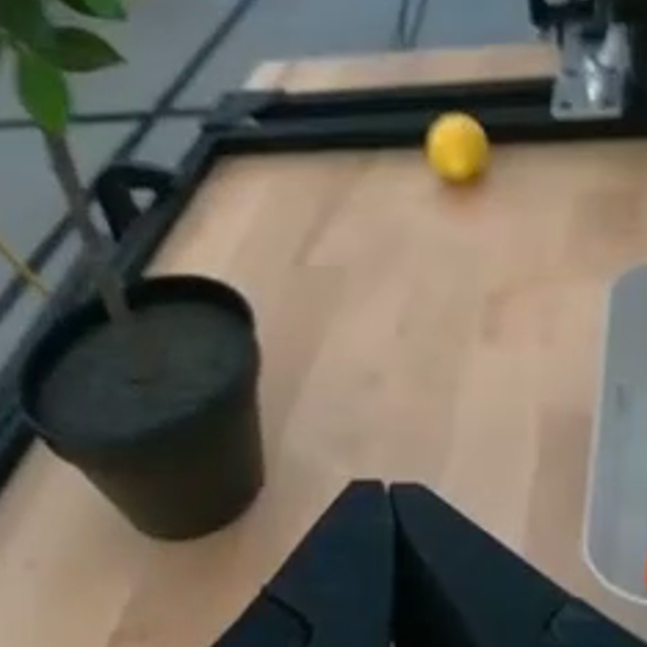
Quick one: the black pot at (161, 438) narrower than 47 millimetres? no
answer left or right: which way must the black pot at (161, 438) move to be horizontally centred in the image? right
